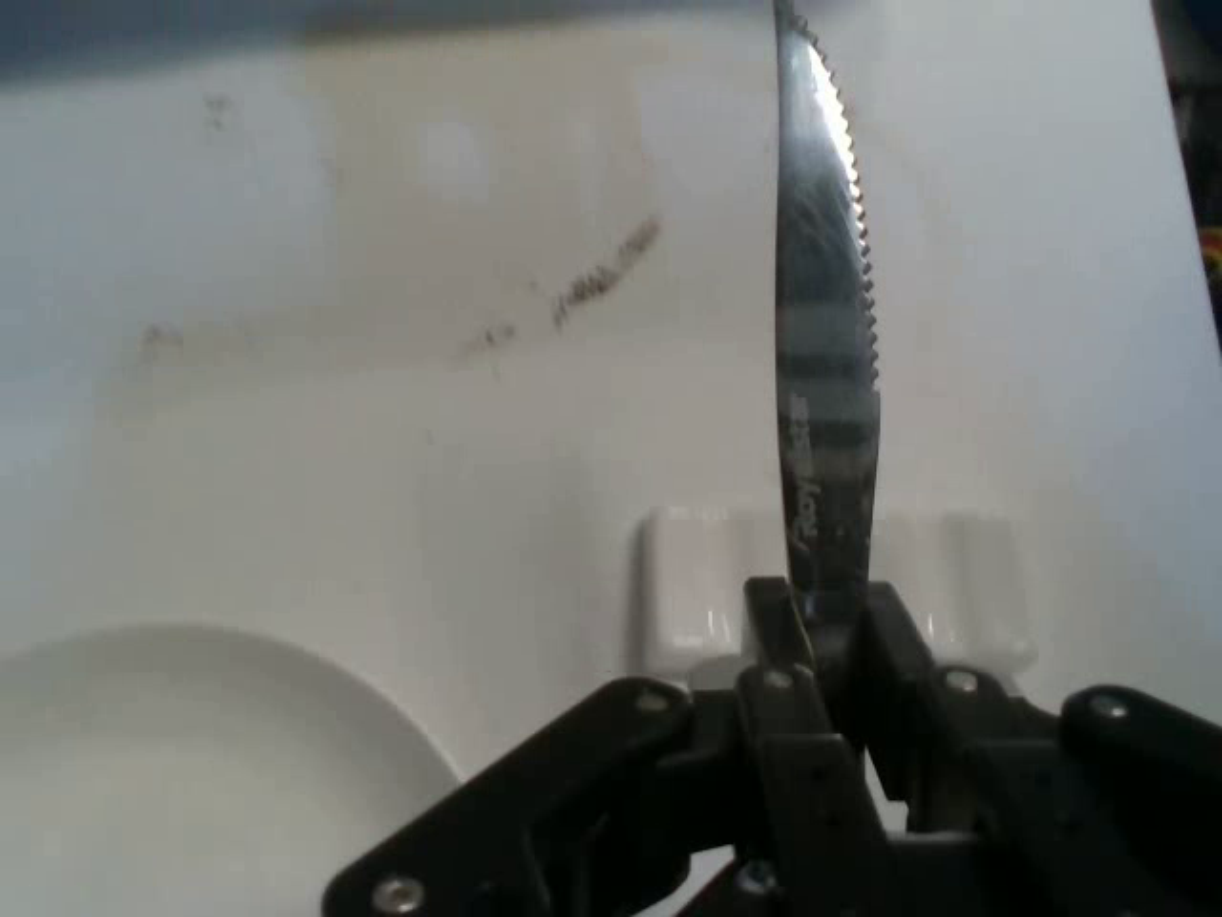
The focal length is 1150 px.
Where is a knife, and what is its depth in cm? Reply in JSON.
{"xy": [825, 304], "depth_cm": 17.0}
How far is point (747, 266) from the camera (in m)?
0.358
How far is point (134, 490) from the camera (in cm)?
32.6
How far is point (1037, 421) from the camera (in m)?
0.348
